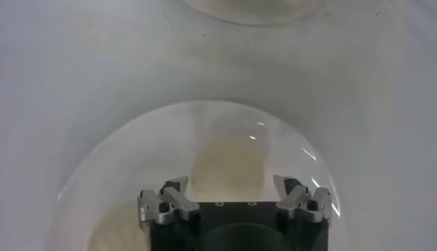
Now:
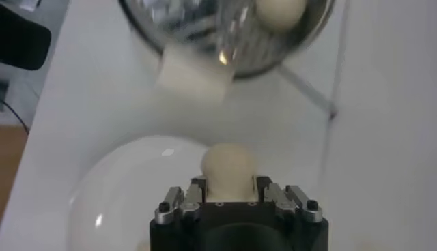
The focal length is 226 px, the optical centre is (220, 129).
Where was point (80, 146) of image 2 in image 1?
[56, 137]
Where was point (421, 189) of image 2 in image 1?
out of view
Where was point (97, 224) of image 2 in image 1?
out of view
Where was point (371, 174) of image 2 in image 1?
out of view
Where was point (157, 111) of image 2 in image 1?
[177, 71]
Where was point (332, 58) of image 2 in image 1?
out of view
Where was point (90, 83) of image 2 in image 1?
[60, 28]
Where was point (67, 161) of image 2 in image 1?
[36, 162]
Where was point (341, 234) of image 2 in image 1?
out of view
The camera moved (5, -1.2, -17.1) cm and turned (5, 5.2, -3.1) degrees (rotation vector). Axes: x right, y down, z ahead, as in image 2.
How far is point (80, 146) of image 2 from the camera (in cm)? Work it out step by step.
In image 1: (56, 137)
Lens distortion: small
Corrected for the turn = (56, 137) rotated by (-5, -5.2, 3.1) degrees = (21, 148)
Shift in x = 21 - 80 = -59 px
Pixels from centre = 21 - 220 = -199 px
Depth = (focal length * move right - pixels from centre * move ahead) / shift = (226 * 5 - (-199) * (-17.1)) / (-59) = (1130 - 3402.9) / (-59) = -2272.9 / (-59) = 38.5 cm
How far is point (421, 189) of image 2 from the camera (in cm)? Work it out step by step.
In image 1: out of view, so can't triangulate
Estimated depth: about 57.9 cm
